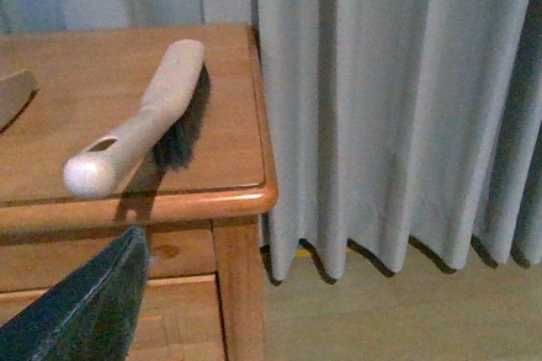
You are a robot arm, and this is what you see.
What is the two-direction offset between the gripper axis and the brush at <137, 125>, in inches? 4.6 inches left, then 3.3 inches down
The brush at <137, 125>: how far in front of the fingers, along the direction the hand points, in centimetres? about 20.3 centimetres
